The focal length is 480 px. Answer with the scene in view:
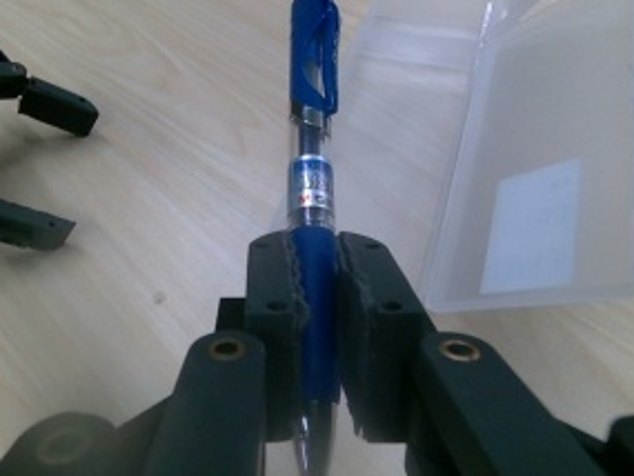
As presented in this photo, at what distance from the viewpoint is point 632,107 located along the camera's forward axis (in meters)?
0.185

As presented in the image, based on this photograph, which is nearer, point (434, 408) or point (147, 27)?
point (434, 408)

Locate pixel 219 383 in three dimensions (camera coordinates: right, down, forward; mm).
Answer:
(-13, 19, 63)

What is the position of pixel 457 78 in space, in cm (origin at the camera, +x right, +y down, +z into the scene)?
(8.1, -9.3, 29.2)

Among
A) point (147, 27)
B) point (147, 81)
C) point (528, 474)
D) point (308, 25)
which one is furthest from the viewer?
point (147, 27)

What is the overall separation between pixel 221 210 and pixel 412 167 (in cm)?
10.2

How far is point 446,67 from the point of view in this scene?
0.298 metres

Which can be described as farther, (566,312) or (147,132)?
(147,132)

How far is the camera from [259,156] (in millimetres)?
267

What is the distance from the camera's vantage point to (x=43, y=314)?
21.9 centimetres

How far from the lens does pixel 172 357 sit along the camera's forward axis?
206 millimetres

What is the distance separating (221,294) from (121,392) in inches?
2.38

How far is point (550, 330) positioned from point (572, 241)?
54mm

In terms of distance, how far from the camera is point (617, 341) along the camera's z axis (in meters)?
0.205

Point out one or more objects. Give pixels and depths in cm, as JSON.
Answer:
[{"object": "blue pen", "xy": [312, 179], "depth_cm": 11.5}]

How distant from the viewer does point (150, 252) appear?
0.774 ft

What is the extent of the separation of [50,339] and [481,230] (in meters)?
0.197

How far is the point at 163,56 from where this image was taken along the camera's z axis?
12.55 inches
